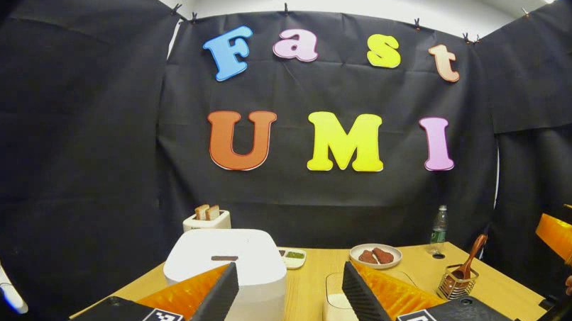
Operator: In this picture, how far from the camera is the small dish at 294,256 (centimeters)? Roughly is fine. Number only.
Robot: 76
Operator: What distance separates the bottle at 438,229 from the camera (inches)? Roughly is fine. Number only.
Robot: 27
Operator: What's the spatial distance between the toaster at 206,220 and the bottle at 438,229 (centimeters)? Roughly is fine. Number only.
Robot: 87
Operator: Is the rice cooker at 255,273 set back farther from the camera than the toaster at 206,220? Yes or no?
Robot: no
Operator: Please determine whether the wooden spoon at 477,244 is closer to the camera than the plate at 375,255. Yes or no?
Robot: yes
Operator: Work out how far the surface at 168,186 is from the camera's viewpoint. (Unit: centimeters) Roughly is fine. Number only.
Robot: 100
